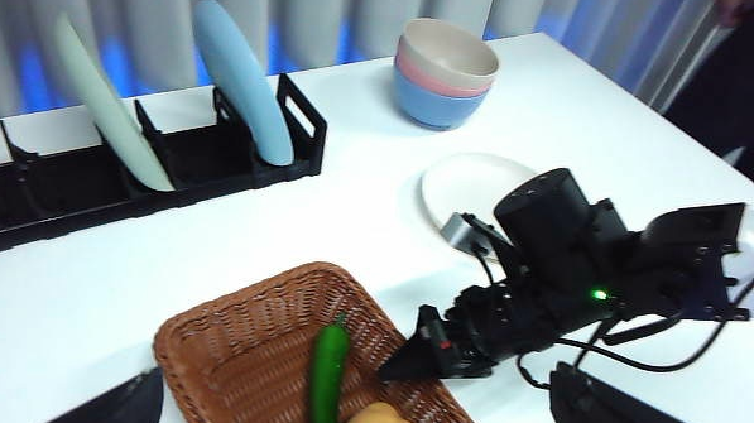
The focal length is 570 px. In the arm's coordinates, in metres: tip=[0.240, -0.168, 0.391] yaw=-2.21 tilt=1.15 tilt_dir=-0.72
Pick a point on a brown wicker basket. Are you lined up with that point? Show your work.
Brown wicker basket: pixel (205, 345)
Spot straight below the gripper: below the picture
Error right in the picture ≈ -0.085 m
Error up in the picture ≈ 0.246 m
Picture right, in the arm's axes = (cos(yaw), sin(yaw)) = (cos(-2.21), sin(-2.21)) = (-0.597, -0.803)
Picture up, in the arm's axes = (-sin(yaw), cos(yaw)) = (0.803, -0.597)
Move = error right × picture right + error up × picture up = -0.085 × (-0.597, -0.803) + 0.246 × (0.803, -0.597) = (0.248, -0.079) m
New position = tip + move = (0.240, -0.168) + (0.248, -0.079) = (0.488, -0.247) m
Distance to move = √(0.248² + (-0.079)²) = 0.260 m
Lined up (within 0.02 m)? 0.260 ≥ 0.02, so no
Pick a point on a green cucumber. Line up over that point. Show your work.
Green cucumber: pixel (327, 388)
Spot straight below the gripper: below the picture
Error right in the picture ≈ 0.028 m
Error up in the picture ≈ 0.210 m
Picture right, in the arm's axes = (cos(yaw), sin(yaw)) = (cos(-2.21), sin(-2.21)) = (-0.597, -0.803)
Picture up, in the arm's axes = (-sin(yaw), cos(yaw)) = (0.803, -0.597)
Move = error right × picture right + error up × picture up = 0.028 × (-0.597, -0.803) + 0.210 × (0.803, -0.597) = (0.152, -0.148) m
New position = tip + move = (0.240, -0.168) + (0.152, -0.148) = (0.392, -0.316) m
Distance to move = √(0.152² + (-0.148)²) = 0.212 m
Lined up to begin with (within 0.02 m)? 0.212 ≥ 0.02, so no
